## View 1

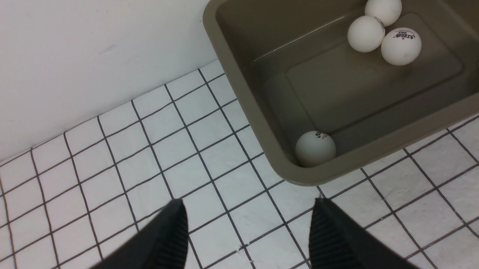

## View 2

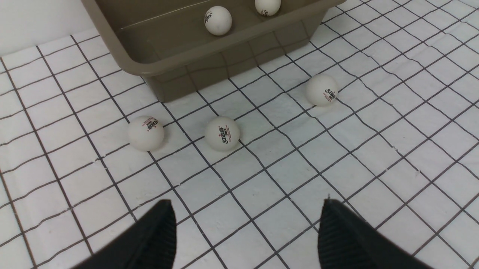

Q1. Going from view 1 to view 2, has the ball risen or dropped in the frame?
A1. Dropped.

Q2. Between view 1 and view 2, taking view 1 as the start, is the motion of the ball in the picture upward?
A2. No.

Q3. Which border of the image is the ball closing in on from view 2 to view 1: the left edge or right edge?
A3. Right edge.

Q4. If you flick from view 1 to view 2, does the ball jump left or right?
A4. Left.

